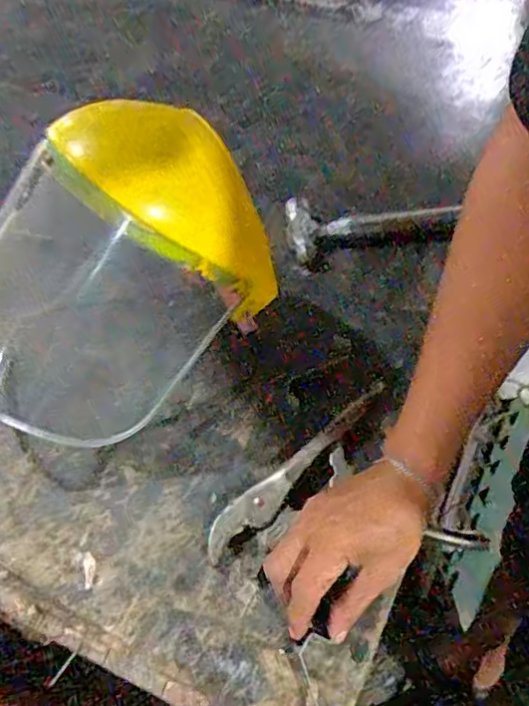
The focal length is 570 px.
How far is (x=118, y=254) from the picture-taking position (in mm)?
500

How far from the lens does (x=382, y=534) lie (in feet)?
1.236

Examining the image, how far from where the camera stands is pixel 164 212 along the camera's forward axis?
0.428 m

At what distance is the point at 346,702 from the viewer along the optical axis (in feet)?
1.229

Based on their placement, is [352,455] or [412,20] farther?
[412,20]

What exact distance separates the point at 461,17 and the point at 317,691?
3.397ft

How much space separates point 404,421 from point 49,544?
0.991 feet

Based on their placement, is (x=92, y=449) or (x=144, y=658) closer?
(x=144, y=658)

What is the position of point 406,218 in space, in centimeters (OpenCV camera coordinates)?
(16.2, -14.9, 67.0)

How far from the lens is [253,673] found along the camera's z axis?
39.1 cm

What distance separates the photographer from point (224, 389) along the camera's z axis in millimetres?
549

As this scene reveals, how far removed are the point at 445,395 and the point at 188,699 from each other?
11.21 inches

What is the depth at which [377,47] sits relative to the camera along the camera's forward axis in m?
0.930

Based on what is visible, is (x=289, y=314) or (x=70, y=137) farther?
(x=289, y=314)

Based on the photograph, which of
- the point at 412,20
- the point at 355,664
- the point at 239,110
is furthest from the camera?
the point at 412,20

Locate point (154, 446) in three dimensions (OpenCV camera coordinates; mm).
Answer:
(-99, 85, 514)

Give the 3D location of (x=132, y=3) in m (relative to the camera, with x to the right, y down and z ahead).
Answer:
(-0.236, -0.616, 1.114)

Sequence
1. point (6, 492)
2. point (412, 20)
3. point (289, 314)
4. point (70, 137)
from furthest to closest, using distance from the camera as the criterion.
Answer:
point (412, 20)
point (289, 314)
point (6, 492)
point (70, 137)

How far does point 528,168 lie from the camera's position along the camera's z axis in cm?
35.9

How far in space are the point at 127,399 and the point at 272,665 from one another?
269mm

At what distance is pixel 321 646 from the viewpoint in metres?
0.400

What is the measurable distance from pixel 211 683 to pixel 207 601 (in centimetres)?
5.9

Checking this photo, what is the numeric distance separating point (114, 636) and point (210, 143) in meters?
0.375
